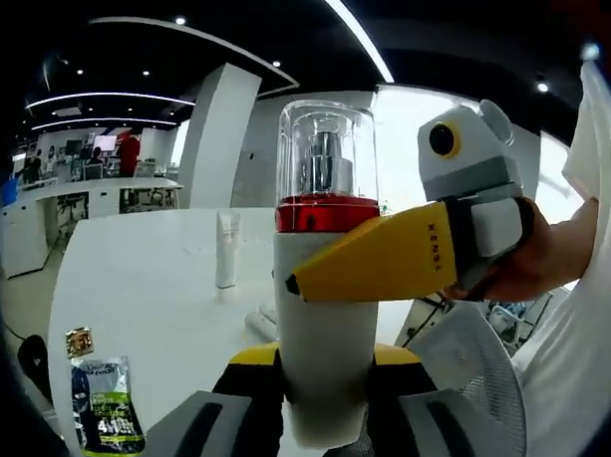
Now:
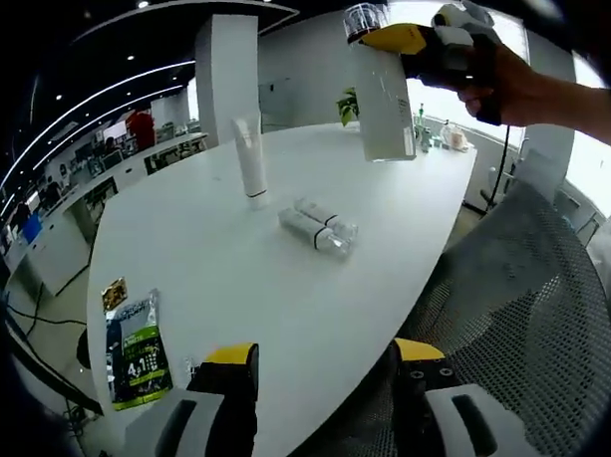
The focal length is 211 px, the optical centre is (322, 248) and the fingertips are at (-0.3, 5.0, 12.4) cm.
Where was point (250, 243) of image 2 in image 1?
[218, 336]
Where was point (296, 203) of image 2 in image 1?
[262, 307]
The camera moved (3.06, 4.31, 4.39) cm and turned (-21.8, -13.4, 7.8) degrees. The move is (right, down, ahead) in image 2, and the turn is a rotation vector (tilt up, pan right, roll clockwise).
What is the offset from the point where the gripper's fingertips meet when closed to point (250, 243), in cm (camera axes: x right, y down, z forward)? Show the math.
In image 1: (218, 336)
Lens distortion: too large to triangulate
Estimated depth ≈ 31.6 cm
Right of the camera ≈ -11.1 cm
Down from the camera ≈ -0.8 cm
From the fingertips = (right, down, depth) − fingertips = (-11.1, -0.8, 31.6) − (-0.3, 5.0, 12.4) = (-10.8, -5.8, 19.2) cm
Between the fingers? no
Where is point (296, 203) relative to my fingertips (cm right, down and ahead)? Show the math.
In image 1: (262, 307)
Lens distortion: too large to triangulate
Estimated depth ≈ 35.6 cm
Right of the camera = (x − centre x) × depth ÷ focal length = (296 − 322) × 35.6 ÷ 211 = -4.4 cm
Down from the camera = (y − centre y) × depth ÷ focal length = (203 − 248) × 35.6 ÷ 211 = -7.6 cm
From the fingertips = (right, down, depth) − fingertips = (-4.4, -7.6, 35.6) − (-0.3, 5.0, 12.4) = (-4.1, -12.6, 23.2) cm
Between the fingers? no
